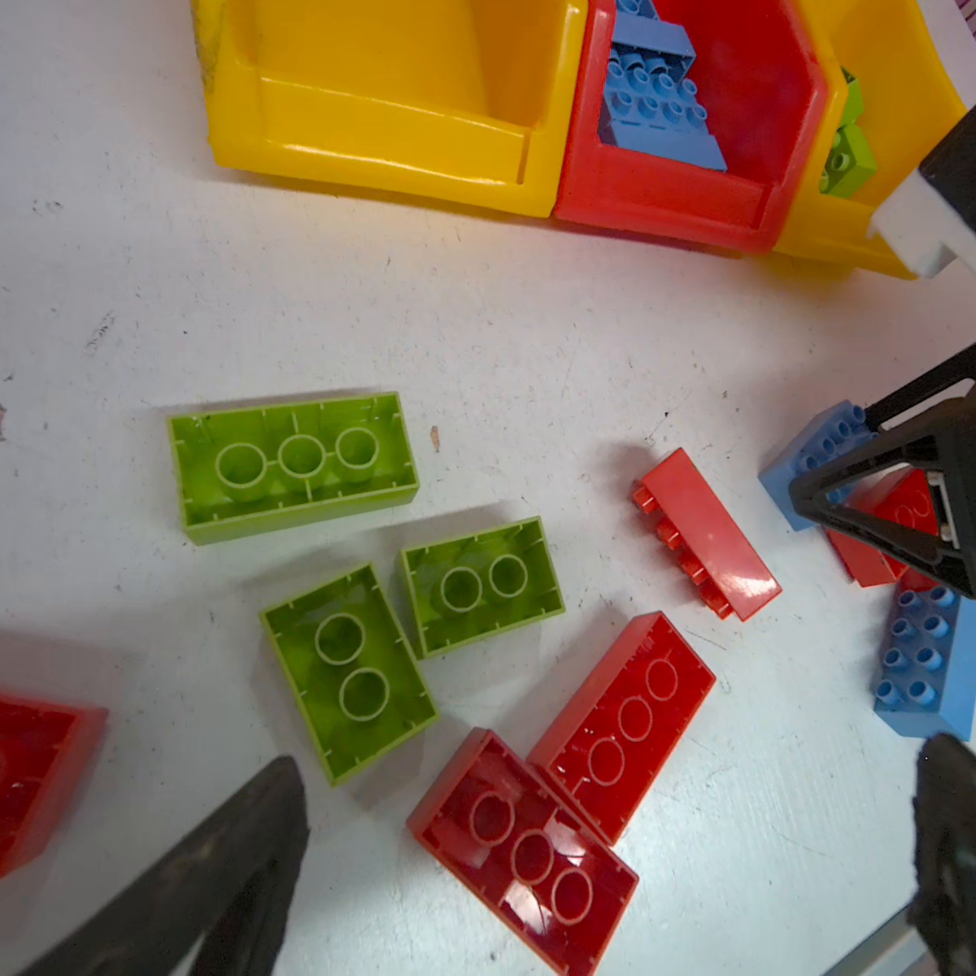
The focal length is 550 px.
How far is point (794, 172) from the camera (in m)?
0.257
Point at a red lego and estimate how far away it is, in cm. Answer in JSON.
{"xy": [492, 821], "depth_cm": 15.8}
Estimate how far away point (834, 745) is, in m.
0.239
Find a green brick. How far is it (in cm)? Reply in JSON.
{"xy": [285, 465], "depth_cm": 16.6}
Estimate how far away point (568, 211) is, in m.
0.227
